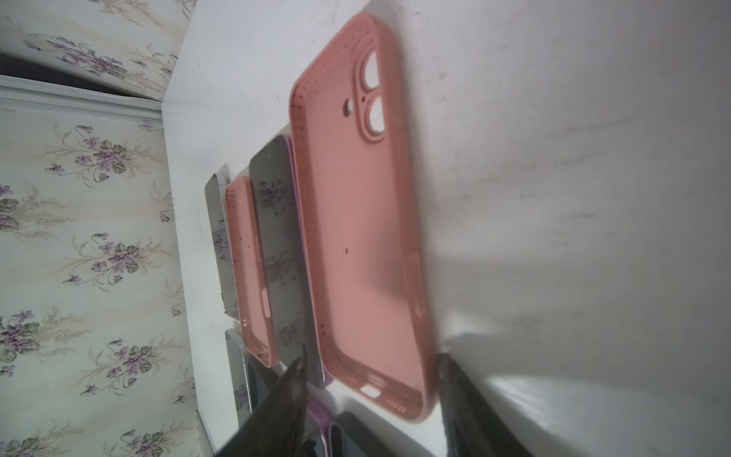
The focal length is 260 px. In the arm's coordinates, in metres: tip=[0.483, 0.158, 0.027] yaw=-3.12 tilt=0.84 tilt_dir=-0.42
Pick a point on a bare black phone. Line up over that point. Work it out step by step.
Bare black phone: pixel (277, 237)
Spot straight below the gripper: (407, 347)
Offset right in the picture ≈ -0.110 m
Offset up in the picture ≈ 0.031 m
Picture right, in the arm's axes = (cos(yaw), sin(yaw)) = (cos(-3.12), sin(-3.12)) = (-1.000, -0.022)
Picture up, in the arm's axes = (-sin(yaw), cos(yaw)) = (0.022, -1.000)
Move = offset right * picture right + offset up * picture up = -0.110 * (-1.000, -0.022) + 0.031 * (0.022, -1.000) = (0.111, -0.029) m
New position = tip + move = (0.483, 0.158) + (0.111, -0.029) = (0.594, 0.129) m
Length of the move = sqrt(0.111^2 + (-0.029)^2) = 0.115 m
Lined up before the move (within 0.02 m)? 0.115 >= 0.02, so no
